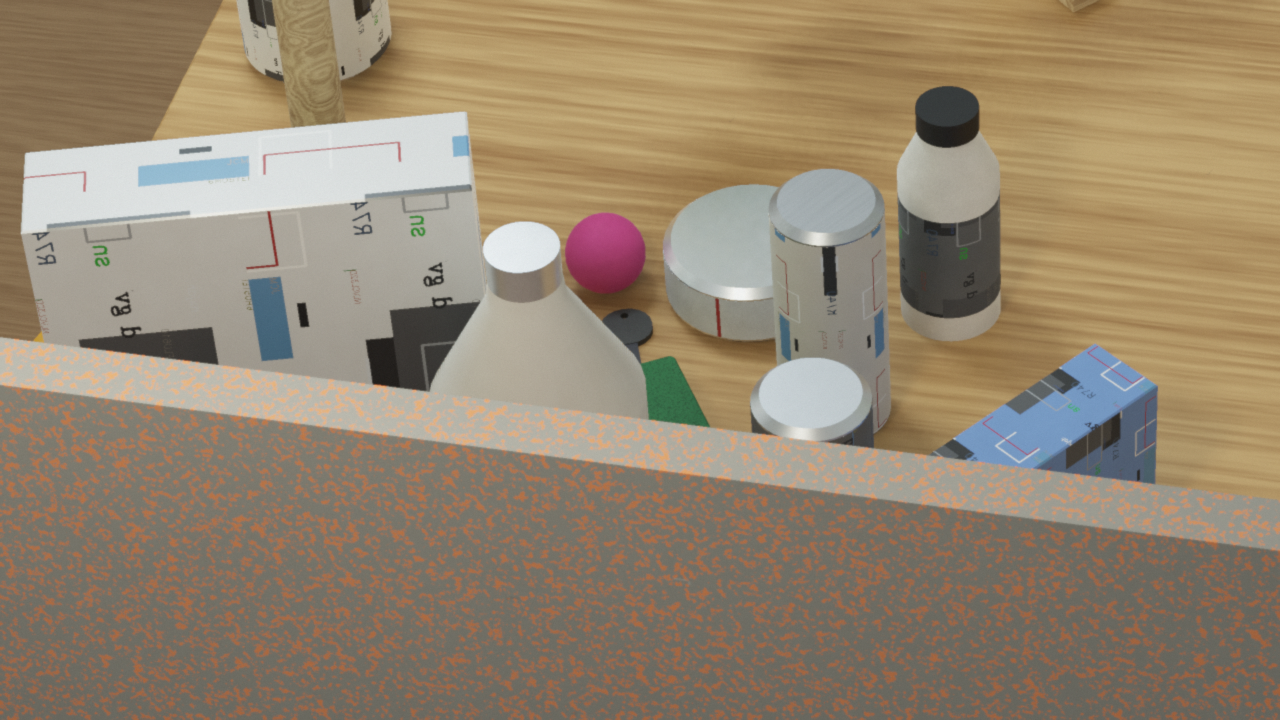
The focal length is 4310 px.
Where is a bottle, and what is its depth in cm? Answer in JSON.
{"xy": [949, 220], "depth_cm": 203.5}
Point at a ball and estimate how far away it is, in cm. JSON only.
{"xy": [605, 253], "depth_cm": 210.0}
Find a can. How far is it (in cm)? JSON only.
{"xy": [832, 276], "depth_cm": 196.0}
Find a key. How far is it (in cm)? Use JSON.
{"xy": [630, 328], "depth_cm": 210.3}
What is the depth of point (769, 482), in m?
1.238
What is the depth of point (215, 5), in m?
3.495
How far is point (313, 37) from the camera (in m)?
2.068
